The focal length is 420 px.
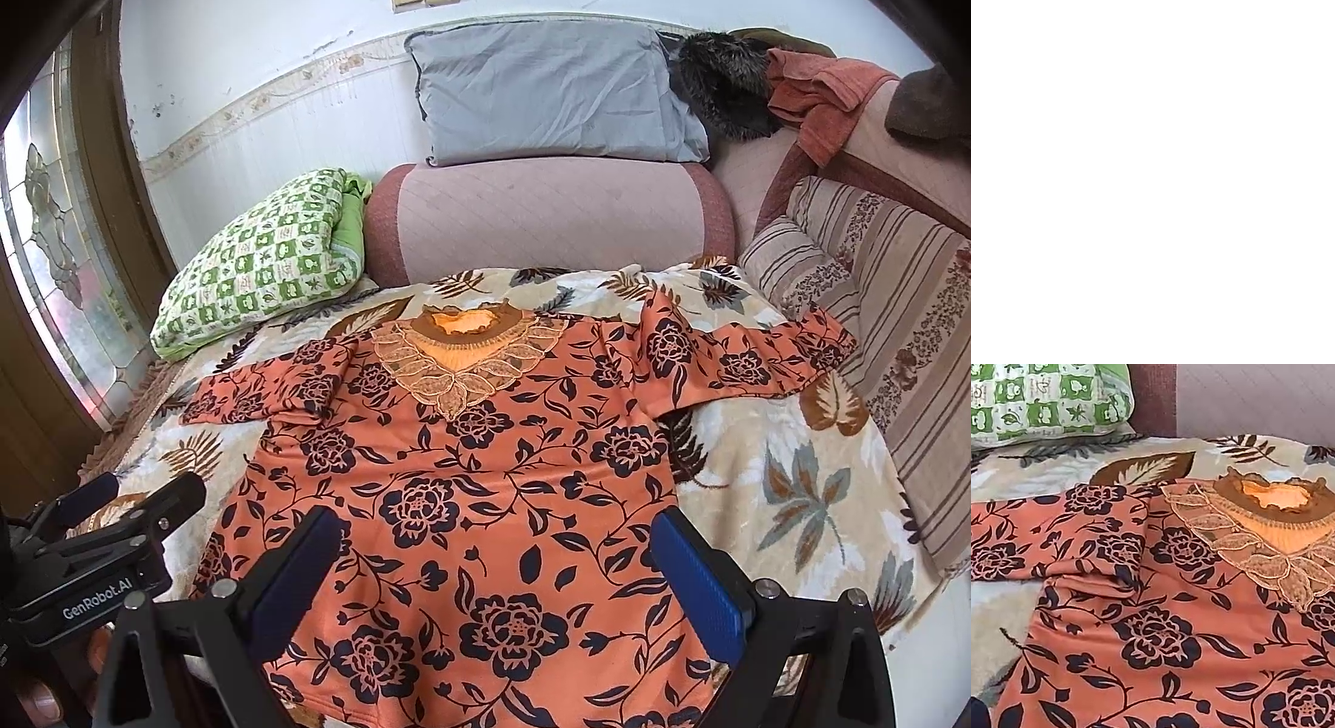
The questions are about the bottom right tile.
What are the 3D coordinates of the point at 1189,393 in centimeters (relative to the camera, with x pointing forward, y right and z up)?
(67.1, 5.9, 25.5)

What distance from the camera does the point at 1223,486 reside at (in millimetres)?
531

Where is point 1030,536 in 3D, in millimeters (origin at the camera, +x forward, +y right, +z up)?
(455, -136, 12)

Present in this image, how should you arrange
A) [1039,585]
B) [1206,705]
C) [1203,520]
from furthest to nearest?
[1203,520], [1039,585], [1206,705]

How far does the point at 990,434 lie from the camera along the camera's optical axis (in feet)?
1.84

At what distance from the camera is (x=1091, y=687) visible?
1.010ft

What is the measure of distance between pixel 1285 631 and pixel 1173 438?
0.42 meters

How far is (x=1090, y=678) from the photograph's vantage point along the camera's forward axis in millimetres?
316

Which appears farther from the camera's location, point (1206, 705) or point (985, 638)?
point (985, 638)

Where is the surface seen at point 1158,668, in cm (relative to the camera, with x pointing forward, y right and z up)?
(32.5, 0.4, -9.7)

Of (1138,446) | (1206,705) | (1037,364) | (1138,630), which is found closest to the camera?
(1206,705)

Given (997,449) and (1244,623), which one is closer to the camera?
(1244,623)

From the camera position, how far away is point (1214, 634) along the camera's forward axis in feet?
1.17

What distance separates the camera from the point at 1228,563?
0.43 meters

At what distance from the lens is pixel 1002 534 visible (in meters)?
0.46

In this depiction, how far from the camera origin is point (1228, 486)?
0.53m

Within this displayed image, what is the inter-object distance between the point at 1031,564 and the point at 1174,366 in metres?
0.43

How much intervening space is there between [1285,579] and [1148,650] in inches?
6.56

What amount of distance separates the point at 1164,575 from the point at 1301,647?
5.81 inches

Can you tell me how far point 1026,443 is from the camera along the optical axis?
61.0cm

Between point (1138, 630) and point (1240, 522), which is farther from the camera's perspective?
point (1240, 522)

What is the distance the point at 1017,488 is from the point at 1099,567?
22.7 centimetres

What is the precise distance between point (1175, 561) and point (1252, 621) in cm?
10.8
